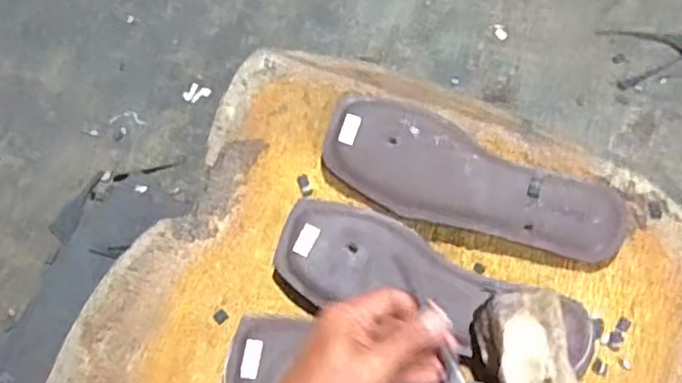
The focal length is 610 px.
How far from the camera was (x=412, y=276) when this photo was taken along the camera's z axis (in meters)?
0.476

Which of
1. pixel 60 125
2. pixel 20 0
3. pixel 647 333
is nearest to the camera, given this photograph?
pixel 647 333

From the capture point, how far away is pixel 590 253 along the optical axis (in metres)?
0.483

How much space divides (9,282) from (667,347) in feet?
1.874

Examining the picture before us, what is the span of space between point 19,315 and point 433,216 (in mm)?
387

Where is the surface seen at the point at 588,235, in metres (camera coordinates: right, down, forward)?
(0.197, 0.035, 0.482)

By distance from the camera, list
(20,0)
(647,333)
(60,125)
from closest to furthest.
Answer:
(647,333)
(60,125)
(20,0)

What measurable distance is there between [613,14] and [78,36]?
2.018 feet

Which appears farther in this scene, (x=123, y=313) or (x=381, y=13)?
(x=381, y=13)

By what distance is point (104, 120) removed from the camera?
0.655m

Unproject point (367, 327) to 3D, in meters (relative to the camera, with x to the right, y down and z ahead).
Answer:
(0.018, 0.091, 0.406)

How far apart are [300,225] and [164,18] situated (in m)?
0.359

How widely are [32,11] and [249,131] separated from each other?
1.229 ft

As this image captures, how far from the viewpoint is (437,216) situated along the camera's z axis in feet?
1.682

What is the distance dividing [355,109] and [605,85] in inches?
12.36

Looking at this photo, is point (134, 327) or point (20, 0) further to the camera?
point (20, 0)

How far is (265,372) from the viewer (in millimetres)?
457

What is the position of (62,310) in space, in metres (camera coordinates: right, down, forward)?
(-0.254, 0.108, 0.551)

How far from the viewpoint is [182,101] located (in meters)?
0.664

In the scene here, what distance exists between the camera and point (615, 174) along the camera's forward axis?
1.650ft

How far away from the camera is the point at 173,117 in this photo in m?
0.656

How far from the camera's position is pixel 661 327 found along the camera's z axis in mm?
468

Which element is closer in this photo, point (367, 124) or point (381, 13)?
point (367, 124)
